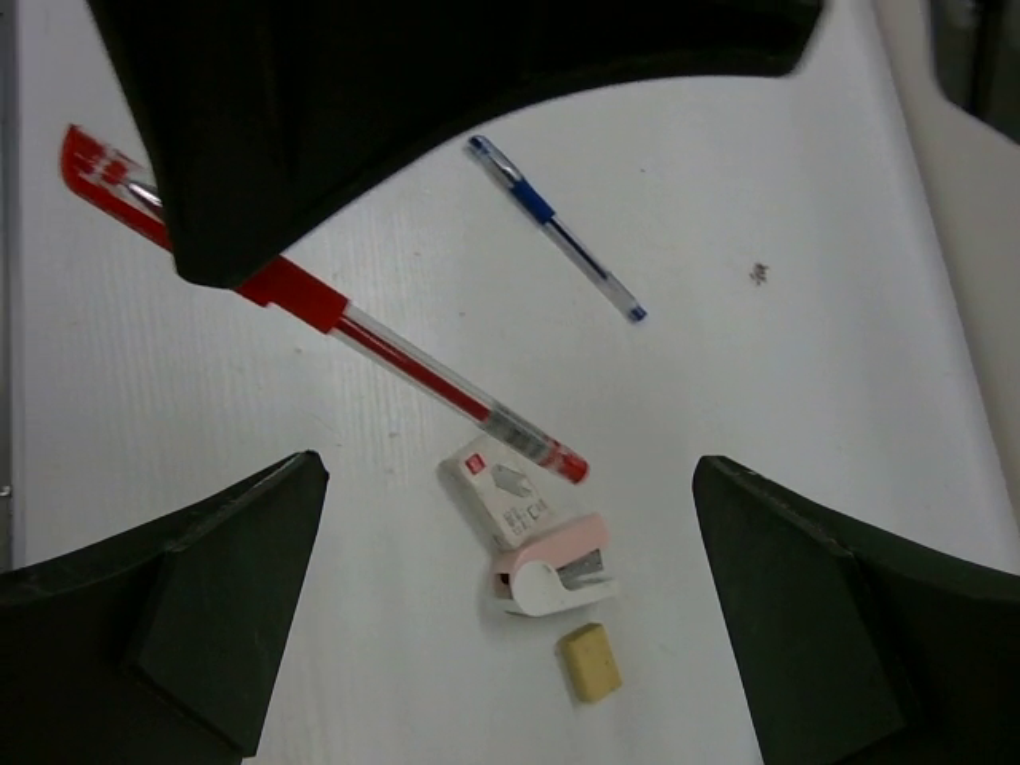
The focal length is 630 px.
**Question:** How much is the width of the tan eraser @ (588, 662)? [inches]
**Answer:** It's about 1.0 inches across.

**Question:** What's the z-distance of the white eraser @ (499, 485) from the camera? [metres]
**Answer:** It's 0.308 metres away.

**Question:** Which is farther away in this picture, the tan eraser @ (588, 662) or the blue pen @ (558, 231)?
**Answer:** The blue pen, I'd say.

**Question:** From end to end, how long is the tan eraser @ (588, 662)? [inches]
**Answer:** It's about 1.4 inches long.

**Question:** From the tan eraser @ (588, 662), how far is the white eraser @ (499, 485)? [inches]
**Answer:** My estimate is 3.9 inches.

